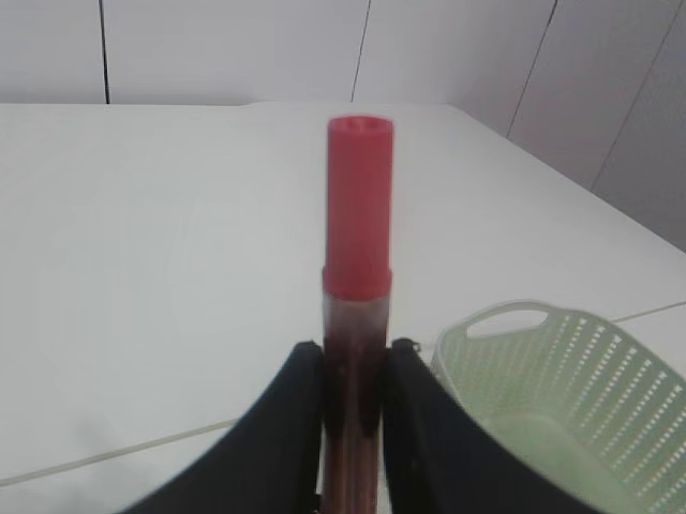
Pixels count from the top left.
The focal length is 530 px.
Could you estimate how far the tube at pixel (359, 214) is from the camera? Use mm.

I'd estimate 96 mm.

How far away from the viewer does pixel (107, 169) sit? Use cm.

Its depth is about 60.6 cm.

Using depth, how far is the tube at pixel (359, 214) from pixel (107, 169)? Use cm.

Around 58.3 cm.

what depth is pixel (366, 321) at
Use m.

Maybe 0.104 m.

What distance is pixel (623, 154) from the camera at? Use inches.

The depth is 49.9 in.

